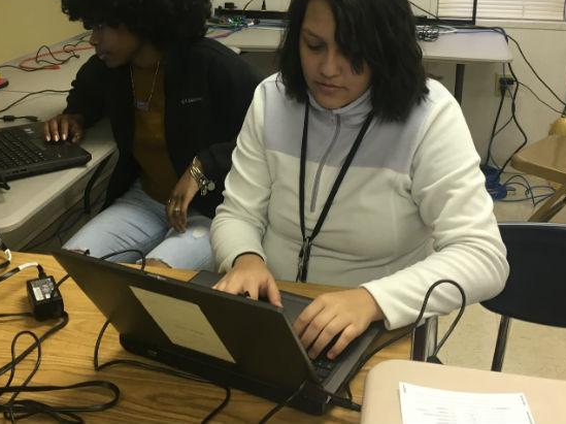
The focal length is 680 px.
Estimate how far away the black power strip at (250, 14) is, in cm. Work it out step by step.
Edge pixels: (214, 11), (286, 17)
Real size ~ 38.2 cm
Size in the image = sqrt((286 - 214)**2 + (17 - 11)**2) = 72 px
Distance = focal length * real size / size in the image = 680 * 38.2 / 72 = 360.8 cm
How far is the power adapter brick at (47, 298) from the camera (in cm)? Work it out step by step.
Edge pixels: (40, 276), (50, 319)
Real size ~ 7.5 cm
Size in the image = sqrt((50 - 40)**2 + (319 - 276)**2) = 44 px
Distance = focal length * real size / size in the image = 680 * 7.5 / 44 = 115.9 cm
